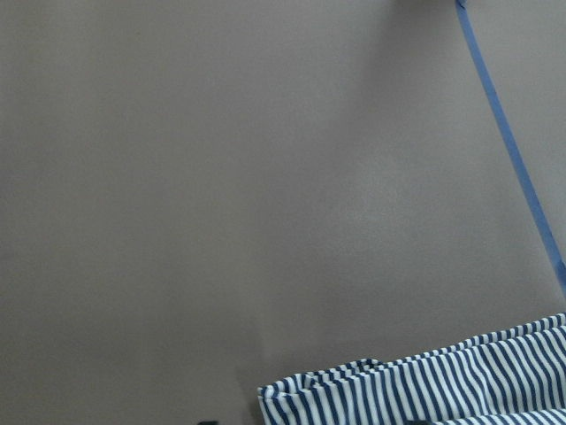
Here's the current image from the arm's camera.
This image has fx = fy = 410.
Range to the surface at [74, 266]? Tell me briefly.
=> The depth at the surface at [74, 266] is 236 mm.
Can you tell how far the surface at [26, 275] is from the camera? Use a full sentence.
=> The image puts the surface at [26, 275] at a depth of 229 mm.
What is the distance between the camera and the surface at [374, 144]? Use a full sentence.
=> By my estimate, the surface at [374, 144] is 301 mm from the camera.
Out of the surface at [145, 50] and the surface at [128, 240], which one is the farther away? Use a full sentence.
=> Comparing the surface at [128, 240] and the surface at [145, 50], the more distant object is the surface at [145, 50].
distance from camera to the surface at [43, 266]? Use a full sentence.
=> Along the camera's viewing axis, the surface at [43, 266] is 233 mm out.
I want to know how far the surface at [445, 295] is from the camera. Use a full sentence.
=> The range from the camera to the surface at [445, 295] is 263 mm.
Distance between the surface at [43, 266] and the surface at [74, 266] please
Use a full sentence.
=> The straight-line distance between the surface at [43, 266] and the surface at [74, 266] is 16 mm.
